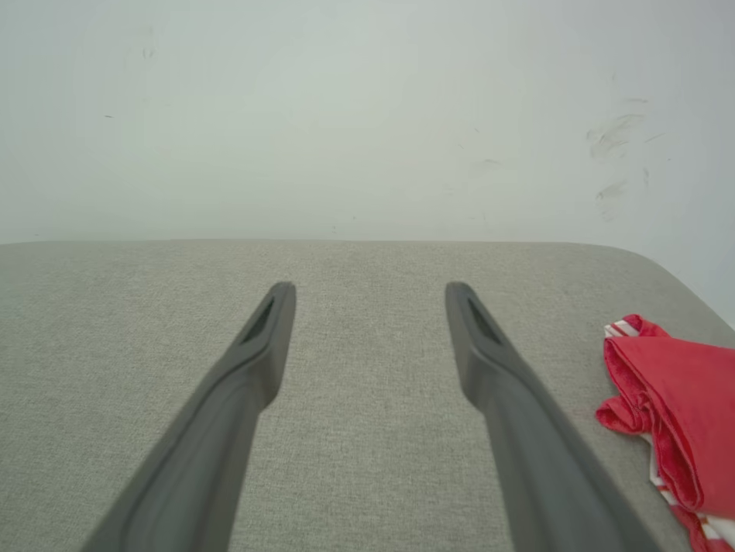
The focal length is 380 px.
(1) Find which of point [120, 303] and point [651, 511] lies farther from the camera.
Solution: Looks like point [120, 303].
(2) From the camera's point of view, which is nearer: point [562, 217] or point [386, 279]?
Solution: That would be point [386, 279].
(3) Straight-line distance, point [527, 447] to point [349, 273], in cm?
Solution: It's about 38.8 centimeters.
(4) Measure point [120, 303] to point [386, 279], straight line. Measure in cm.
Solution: approx 29.2 centimeters
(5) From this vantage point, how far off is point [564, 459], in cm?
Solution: It's 6.1 centimeters away.
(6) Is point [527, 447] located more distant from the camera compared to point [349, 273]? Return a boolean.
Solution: False
